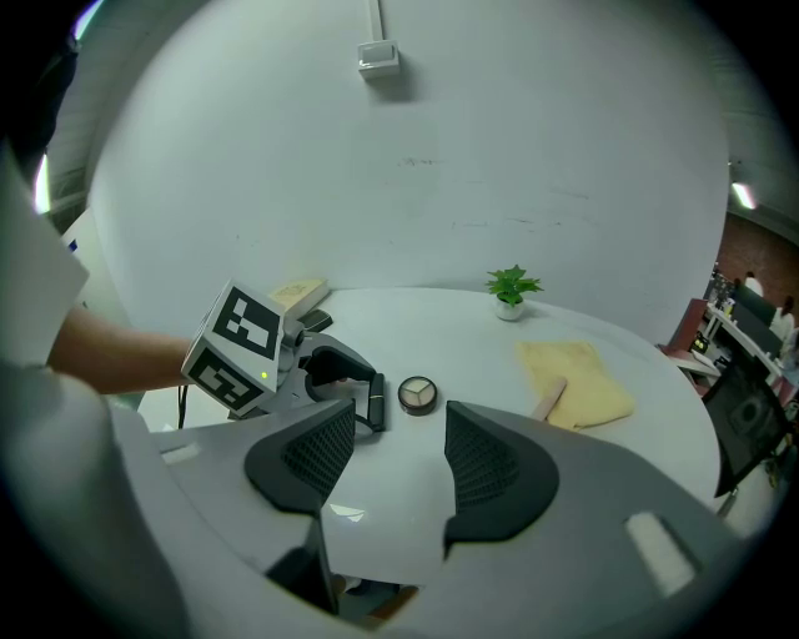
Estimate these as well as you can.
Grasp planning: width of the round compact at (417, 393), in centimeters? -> 4.7 centimeters.
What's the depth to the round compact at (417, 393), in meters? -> 0.226 meters.
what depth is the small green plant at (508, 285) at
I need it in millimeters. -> 324 millimeters.
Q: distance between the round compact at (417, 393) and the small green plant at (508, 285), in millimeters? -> 258 millimeters.
